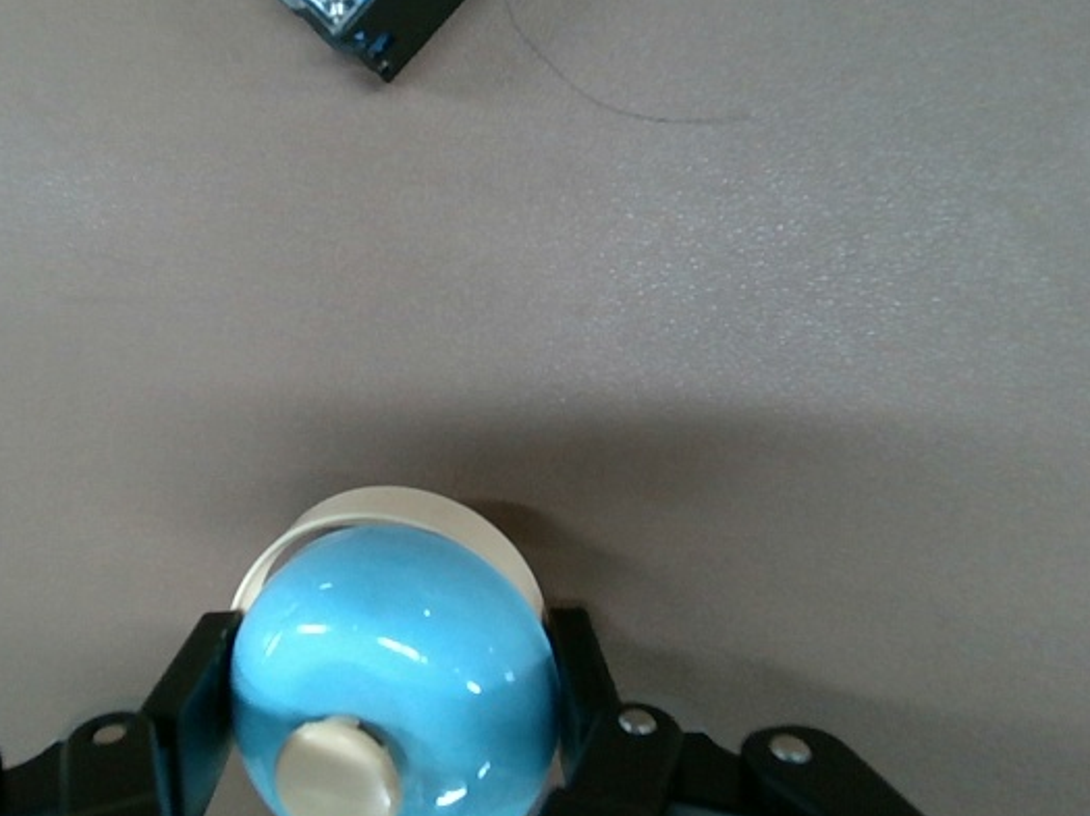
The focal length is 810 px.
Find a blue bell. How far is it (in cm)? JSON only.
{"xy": [393, 682], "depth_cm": 11.9}
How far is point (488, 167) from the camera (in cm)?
16.6
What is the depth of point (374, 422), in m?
0.17
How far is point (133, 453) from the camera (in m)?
0.19
